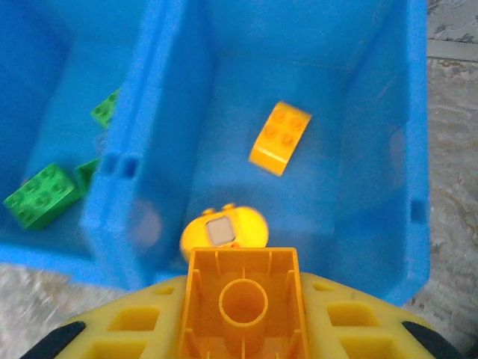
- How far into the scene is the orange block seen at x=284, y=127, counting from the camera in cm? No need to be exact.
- 25 centimetres
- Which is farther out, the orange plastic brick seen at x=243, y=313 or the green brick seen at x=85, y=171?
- The green brick
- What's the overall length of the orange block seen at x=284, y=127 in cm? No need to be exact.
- 6 centimetres
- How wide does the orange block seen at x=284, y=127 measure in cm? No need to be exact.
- 3 centimetres
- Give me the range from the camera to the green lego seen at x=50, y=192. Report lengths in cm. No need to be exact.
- 24 centimetres
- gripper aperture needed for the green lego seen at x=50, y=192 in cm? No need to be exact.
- 5 centimetres
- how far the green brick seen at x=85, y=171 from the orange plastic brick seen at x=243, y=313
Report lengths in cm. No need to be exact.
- 20 centimetres
